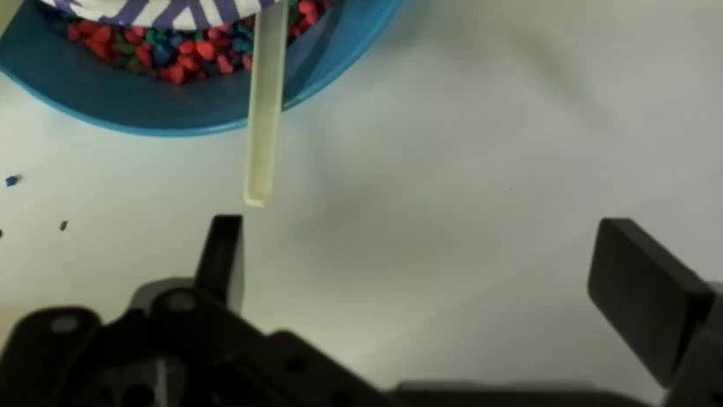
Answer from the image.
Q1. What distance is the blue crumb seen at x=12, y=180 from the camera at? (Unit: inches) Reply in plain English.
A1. Roughly 10.9 in from the viewpoint.

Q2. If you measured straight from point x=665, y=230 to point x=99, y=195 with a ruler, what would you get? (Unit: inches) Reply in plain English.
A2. It comes to 9.7 in.

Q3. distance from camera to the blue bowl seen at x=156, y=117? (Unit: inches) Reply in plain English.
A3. Depth: 8.5 in.

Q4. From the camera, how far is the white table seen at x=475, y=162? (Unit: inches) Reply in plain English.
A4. Looks like 11.1 in.

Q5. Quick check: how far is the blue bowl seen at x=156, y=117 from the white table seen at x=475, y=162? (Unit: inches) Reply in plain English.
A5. Around 5.4 in, point to point.

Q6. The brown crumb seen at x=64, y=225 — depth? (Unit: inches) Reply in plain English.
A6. It's about 11.1 in away.

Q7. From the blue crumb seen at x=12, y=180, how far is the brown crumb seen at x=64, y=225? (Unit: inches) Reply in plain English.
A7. roughly 1.2 in

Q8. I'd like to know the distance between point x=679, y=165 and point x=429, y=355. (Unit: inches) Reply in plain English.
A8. I get 5.2 in.

